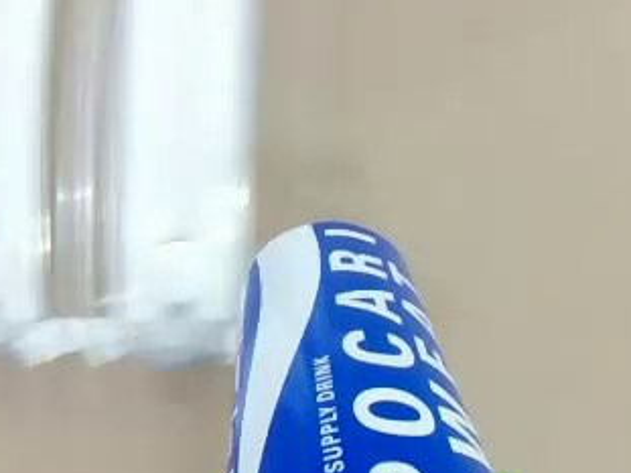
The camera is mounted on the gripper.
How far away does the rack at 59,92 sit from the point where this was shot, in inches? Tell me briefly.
Estimated at 15.5 inches.
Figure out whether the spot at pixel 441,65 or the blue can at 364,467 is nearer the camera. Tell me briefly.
The blue can at 364,467.
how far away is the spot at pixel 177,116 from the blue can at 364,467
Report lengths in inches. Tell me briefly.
About 12.3 inches apart.
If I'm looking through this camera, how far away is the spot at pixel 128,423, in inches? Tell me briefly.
That's 15.9 inches.
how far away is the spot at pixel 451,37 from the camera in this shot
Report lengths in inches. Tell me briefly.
It's roughly 15.9 inches from the lens.
